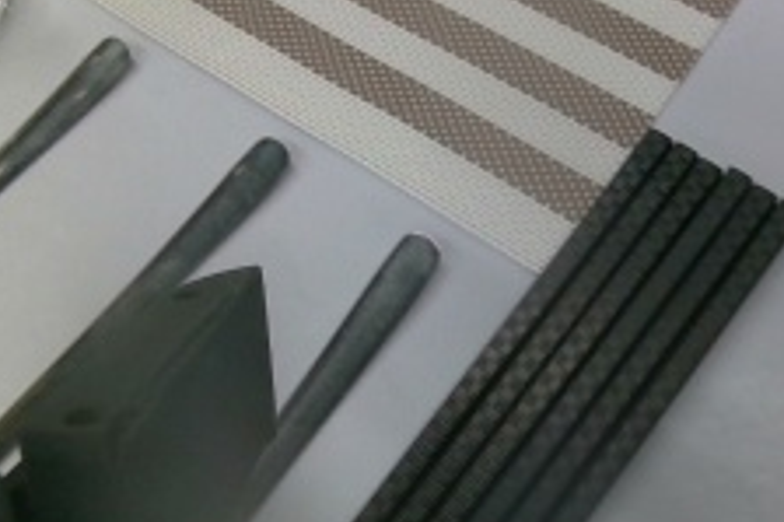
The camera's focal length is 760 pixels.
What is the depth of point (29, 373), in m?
0.155
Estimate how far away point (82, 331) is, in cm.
15.9
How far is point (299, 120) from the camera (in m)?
0.178
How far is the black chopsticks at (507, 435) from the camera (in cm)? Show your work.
Actual size: about 3.4 cm
Edges: (453, 393), (597, 504)
Size in the image = sqrt((597 - 453)^2 + (504 - 393)^2) = 182 px
Distance from the camera = focal length * actual size / size in the image = 760 * 3.4 / 182 = 14.2 cm
